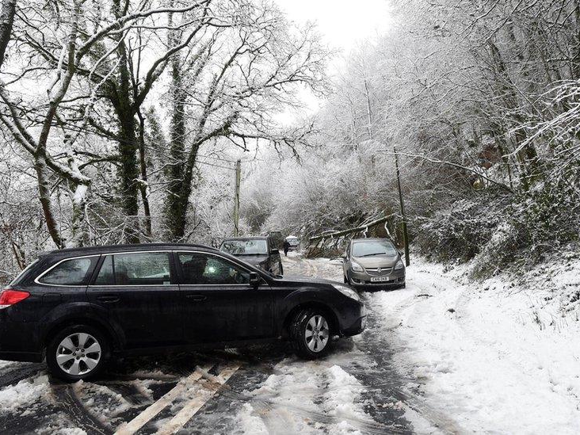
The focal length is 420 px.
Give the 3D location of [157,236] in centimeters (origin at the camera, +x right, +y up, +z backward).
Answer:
(-521, -75, -1688)

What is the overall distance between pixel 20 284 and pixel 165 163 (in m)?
12.1

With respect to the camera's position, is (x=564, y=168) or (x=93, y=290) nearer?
(x=93, y=290)

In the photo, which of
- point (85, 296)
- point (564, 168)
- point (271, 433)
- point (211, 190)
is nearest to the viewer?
point (271, 433)

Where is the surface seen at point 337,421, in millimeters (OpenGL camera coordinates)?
(437, -1850, -3816)

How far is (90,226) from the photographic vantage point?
1134 cm

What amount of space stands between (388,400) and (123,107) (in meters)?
13.7

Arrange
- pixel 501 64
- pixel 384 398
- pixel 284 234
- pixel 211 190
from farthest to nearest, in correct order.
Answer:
pixel 284 234, pixel 211 190, pixel 501 64, pixel 384 398

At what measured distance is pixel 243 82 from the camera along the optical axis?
658 inches

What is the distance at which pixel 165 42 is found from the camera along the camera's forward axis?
15.2m

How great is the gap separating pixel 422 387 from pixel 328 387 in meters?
1.05

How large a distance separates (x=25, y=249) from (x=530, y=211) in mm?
14114

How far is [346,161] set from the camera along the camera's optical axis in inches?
1326

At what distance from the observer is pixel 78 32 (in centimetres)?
1126

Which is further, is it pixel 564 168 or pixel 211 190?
pixel 211 190

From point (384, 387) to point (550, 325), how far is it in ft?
11.0

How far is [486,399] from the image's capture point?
4.20 meters

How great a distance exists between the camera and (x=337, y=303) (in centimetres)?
613

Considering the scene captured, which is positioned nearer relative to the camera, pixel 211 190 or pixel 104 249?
pixel 104 249

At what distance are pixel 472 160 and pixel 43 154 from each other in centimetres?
1213

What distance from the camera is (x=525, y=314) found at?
23.7ft

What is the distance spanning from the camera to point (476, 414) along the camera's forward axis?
153 inches

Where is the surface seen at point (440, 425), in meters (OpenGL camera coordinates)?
(1.35, -1.85, -3.72)
